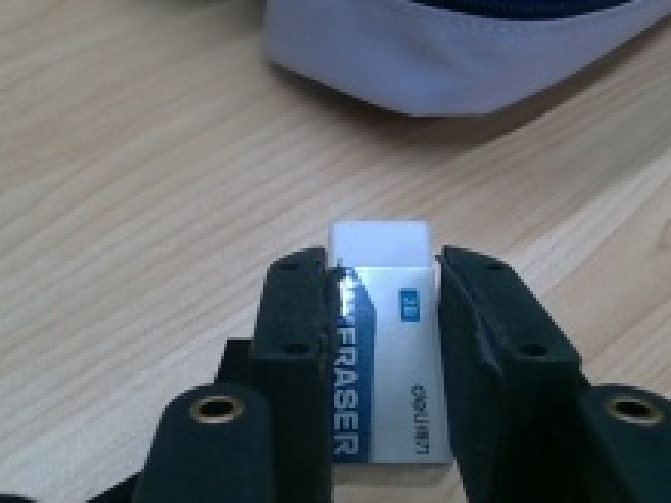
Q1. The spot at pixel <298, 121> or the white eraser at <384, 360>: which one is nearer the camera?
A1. the white eraser at <384, 360>

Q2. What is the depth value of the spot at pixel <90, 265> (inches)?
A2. around 6.9 inches

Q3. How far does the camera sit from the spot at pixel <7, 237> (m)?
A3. around 0.180 meters

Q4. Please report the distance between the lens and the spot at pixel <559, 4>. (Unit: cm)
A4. around 17.2 centimeters

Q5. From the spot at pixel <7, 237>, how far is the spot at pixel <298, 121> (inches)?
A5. around 3.7 inches

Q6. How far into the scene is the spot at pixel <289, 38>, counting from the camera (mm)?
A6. around 209 millimeters

